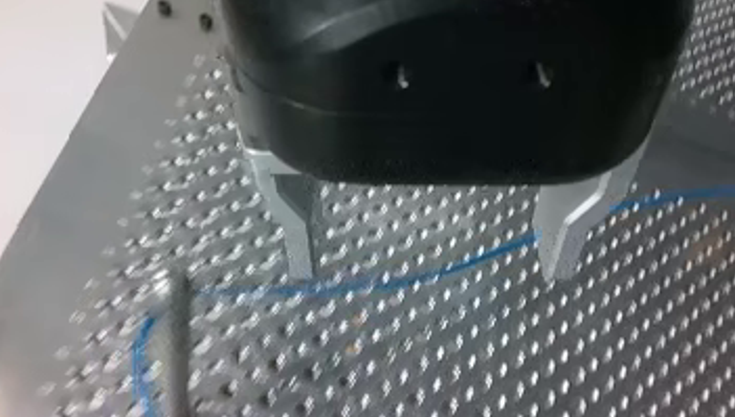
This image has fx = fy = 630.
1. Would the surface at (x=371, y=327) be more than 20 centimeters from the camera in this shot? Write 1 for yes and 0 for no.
1
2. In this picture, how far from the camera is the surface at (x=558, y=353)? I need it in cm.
I'd say 39.2 centimeters.
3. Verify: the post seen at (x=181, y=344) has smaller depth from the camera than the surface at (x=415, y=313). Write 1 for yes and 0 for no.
1
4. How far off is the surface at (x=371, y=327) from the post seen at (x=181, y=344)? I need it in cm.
The distance is about 16.1 centimeters.
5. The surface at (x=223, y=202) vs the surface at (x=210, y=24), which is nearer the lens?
The surface at (x=223, y=202) is nearer.
